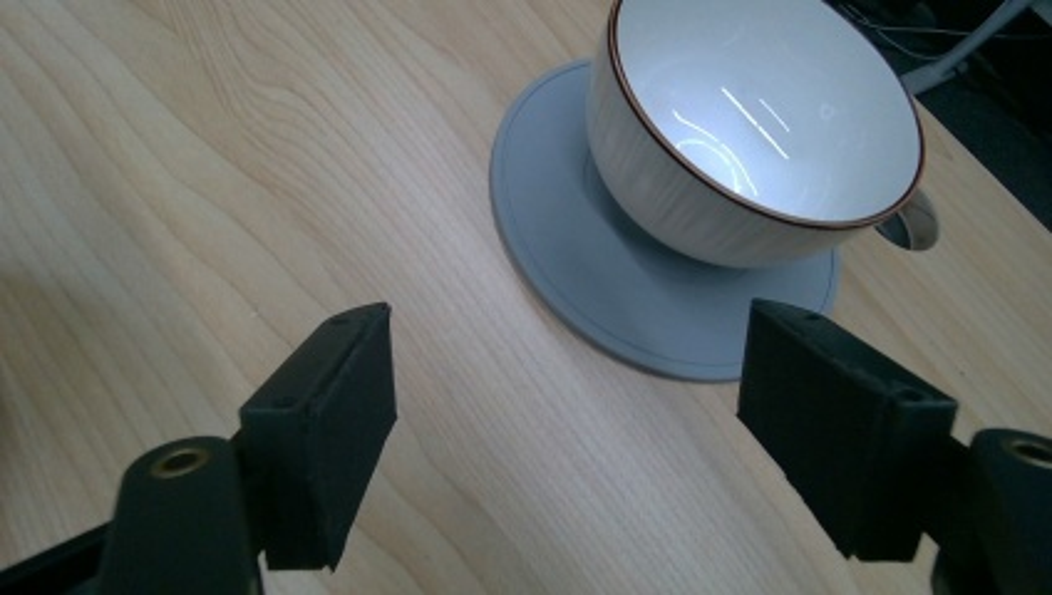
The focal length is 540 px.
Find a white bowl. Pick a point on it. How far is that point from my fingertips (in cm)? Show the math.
Where the fingertips would meet: at (567, 328), depth: about 11.2 cm
White bowl: at (790, 83), depth: about 21.3 cm
Forward = object depth - fingertip depth = 21.3 - 11.2 = 10.1 cm
Right of the fingertips: about 9.7 cm
Down from the fingertips: about -9.2 cm
Straight-line distance = sqrt(forward^2 + right^2 + down^2) = sqrt(10.1^2 + 9.7^2 + (-9.2)^2) = 16.8 cm
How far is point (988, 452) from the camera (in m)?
0.061
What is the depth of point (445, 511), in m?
0.162
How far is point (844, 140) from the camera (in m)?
0.201
